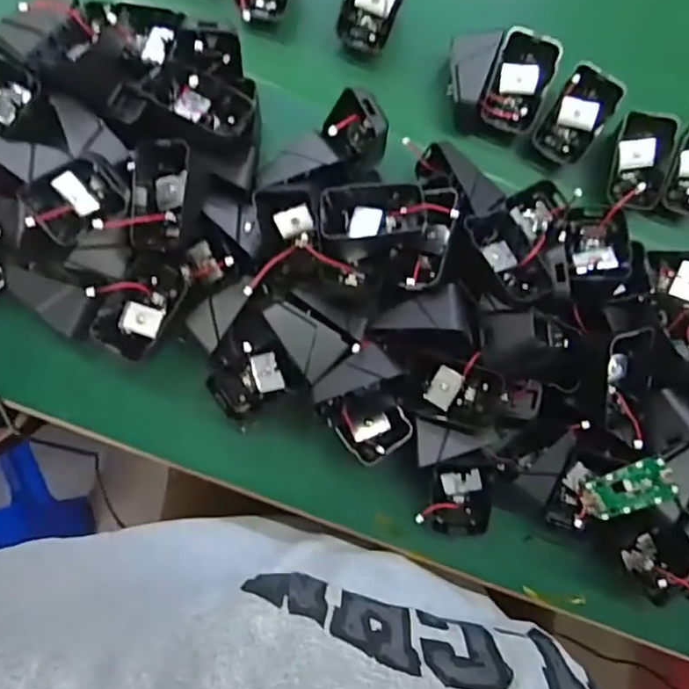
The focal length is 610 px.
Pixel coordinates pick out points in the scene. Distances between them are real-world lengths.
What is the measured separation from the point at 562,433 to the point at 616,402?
43mm

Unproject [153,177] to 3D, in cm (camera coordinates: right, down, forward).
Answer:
(-12.9, -11.1, 41.5)

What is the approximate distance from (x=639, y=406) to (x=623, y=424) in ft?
0.055

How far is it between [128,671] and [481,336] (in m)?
0.299

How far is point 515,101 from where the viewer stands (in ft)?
1.614

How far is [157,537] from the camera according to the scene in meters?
0.431

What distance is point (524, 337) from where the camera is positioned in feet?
1.319

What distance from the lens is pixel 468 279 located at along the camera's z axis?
43.7cm

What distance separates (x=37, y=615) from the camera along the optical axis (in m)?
0.239

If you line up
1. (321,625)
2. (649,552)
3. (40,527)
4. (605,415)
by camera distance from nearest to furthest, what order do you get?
1. (321,625)
2. (605,415)
3. (649,552)
4. (40,527)

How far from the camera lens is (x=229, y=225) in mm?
429

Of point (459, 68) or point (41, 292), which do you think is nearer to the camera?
point (41, 292)

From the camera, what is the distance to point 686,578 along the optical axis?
443 mm

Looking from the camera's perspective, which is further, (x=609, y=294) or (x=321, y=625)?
(x=609, y=294)

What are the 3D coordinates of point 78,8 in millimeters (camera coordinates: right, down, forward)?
(-186, -234, 435)

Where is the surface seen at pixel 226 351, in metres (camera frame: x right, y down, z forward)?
(-0.085, 0.005, 0.441)

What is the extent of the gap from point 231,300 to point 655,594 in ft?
1.258

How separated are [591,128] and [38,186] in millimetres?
406

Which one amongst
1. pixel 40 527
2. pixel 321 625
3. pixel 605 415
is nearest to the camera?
pixel 321 625

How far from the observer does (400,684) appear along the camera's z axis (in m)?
0.262

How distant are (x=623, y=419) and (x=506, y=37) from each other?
11.74 inches

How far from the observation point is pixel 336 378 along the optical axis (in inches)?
16.65

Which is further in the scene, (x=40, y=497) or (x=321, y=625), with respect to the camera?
(x=40, y=497)
